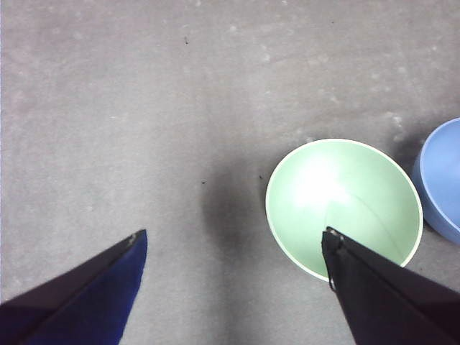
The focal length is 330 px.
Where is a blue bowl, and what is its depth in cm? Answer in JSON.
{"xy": [436, 168], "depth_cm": 39.6}
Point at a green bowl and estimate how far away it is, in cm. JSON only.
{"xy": [342, 185], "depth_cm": 39.0}
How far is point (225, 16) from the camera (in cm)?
55.1
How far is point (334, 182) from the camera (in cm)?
39.2
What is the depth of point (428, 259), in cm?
36.7
